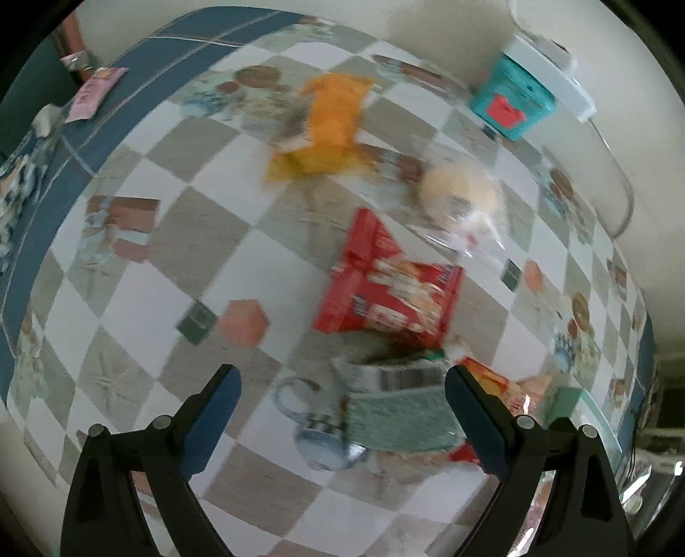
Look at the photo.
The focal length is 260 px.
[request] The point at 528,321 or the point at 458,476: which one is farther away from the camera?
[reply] point at 528,321
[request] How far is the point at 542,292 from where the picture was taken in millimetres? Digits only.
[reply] 200
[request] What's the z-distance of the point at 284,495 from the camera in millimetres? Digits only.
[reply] 138
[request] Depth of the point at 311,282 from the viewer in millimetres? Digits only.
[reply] 166
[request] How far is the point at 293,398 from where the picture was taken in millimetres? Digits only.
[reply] 152
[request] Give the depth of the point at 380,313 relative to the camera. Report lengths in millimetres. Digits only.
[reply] 133
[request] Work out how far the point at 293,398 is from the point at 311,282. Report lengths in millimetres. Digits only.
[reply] 74
